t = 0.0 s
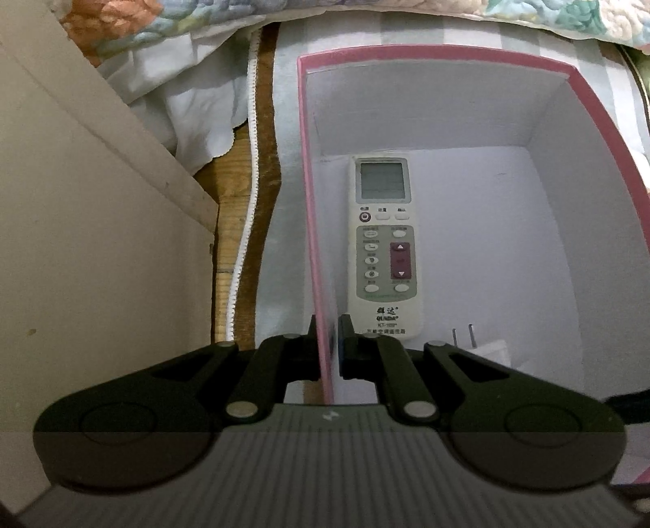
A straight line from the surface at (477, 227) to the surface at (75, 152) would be 10.2 in long.
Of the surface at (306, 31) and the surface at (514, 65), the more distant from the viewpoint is the surface at (306, 31).
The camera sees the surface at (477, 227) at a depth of 8.5 in.
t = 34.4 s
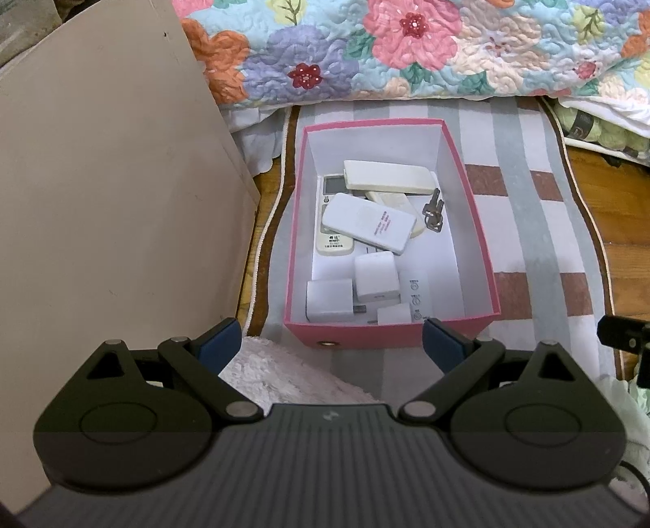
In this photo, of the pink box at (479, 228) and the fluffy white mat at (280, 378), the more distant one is the pink box.
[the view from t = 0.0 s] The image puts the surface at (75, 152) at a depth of 3.8 in.
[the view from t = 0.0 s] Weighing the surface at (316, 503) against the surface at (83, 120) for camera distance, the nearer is the surface at (316, 503).
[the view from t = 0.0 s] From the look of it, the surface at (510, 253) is 8.1 in from the camera.
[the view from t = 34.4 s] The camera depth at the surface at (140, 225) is 8.5 in.
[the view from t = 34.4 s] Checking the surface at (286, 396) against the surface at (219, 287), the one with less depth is the surface at (286, 396).
